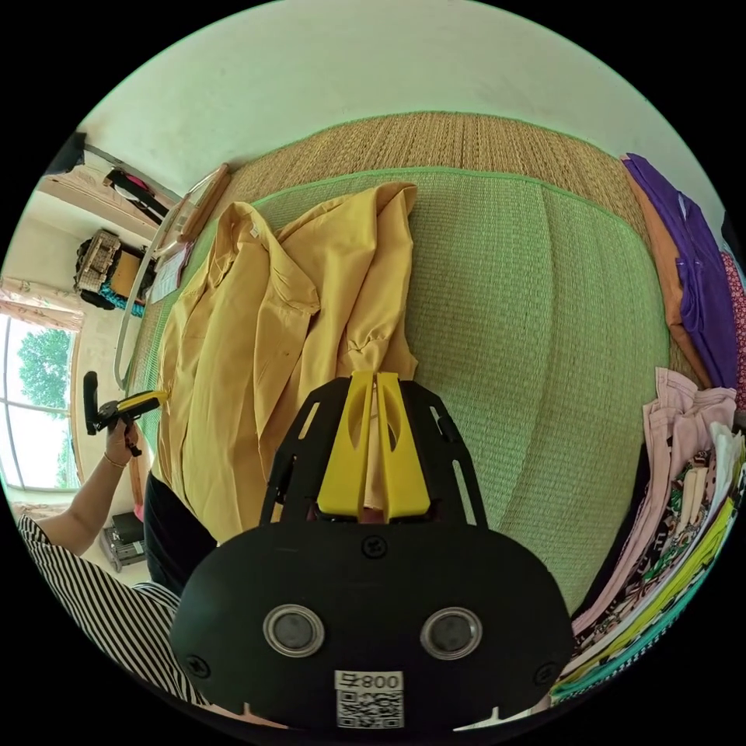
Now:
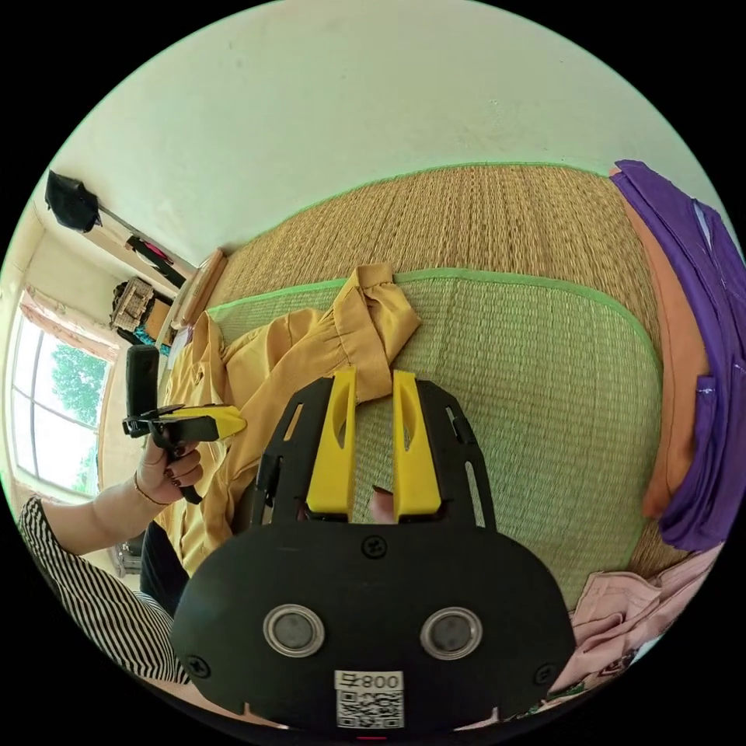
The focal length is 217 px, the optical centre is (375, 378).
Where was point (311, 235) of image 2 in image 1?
[375, 139]
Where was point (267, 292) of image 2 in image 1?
[329, 179]
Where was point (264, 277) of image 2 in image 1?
[316, 170]
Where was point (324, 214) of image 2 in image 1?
[384, 126]
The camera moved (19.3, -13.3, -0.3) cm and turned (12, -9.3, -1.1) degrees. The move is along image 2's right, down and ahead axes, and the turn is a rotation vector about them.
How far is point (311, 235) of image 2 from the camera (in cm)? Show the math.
Same point in image 1: (375, 139)
Lens distortion: too large to triangulate
Estimated depth ≈ 37.4 cm
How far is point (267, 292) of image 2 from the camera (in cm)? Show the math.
Same point in image 1: (329, 179)
Lens distortion: too large to triangulate
Estimated depth ≈ 38.8 cm
